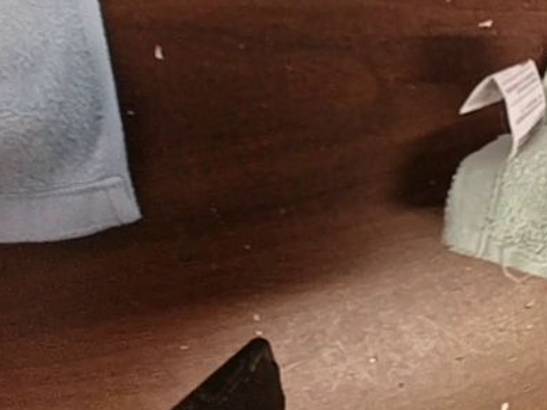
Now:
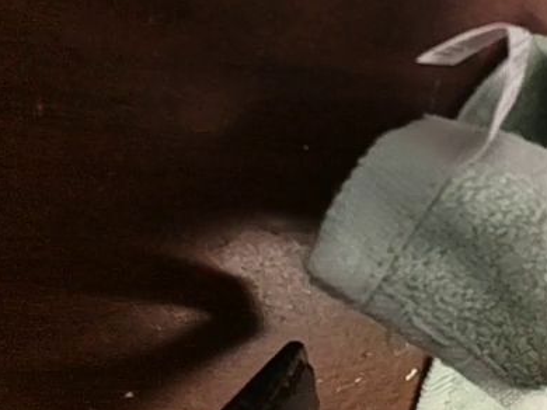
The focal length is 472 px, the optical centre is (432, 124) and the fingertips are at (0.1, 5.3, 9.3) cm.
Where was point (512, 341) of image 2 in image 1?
out of view
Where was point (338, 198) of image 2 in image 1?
[448, 201]
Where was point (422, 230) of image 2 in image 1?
[500, 202]
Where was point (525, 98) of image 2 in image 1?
out of view
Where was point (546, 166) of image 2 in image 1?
out of view
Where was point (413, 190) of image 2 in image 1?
[486, 182]
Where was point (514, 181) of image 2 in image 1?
[544, 155]
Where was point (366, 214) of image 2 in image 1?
[466, 203]
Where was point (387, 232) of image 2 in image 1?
[480, 209]
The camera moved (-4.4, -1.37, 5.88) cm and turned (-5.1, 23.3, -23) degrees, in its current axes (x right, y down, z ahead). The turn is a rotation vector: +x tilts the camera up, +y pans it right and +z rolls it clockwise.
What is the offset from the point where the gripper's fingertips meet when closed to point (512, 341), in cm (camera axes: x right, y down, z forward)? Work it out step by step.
In image 1: out of view, so can't triangulate
Depth by eye ~ 8.7 cm
Right of the camera ~ 1.6 cm
Down from the camera ~ 4.4 cm
Offset = (right, down, depth) - fingertips = (1.6, 4.4, 8.7) - (0.1, 5.3, 9.3) = (1.5, -0.9, -0.6) cm
Between the fingers? maybe
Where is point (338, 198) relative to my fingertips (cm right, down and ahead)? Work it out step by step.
In image 1: (448, 201)
Lens distortion: small
Without the rotation = (448, 201) rotated by (5.1, -23.3, 23) degrees = (227, 123)
Disparity in x = 227 - 338 = -111 px
Pixels from centre = 227 - 432 = -205 px
Depth = (focal length * move right - pixels from centre * move ahead) / disparity = (472 * (-4.4) - (-205) * 5.88) / (-111) = (-2076.8 - (-1205.4)) / (-111) = -871.4 / (-111) = 7.9 cm
Right of the camera = (x - centre x) * depth / focal length = (338 - 432) * 7.9 / 472 = -1.6 cm
Down from the camera = (y - centre y) * depth / focal length = (198 - 124) * 7.9 / 472 = 1.2 cm
Offset = (right, down, depth) - fingertips = (-1.6, 1.2, 7.9) - (0.1, 5.3, 9.3) = (-1.7, -4.1, -1.4) cm
Between the fingers? no
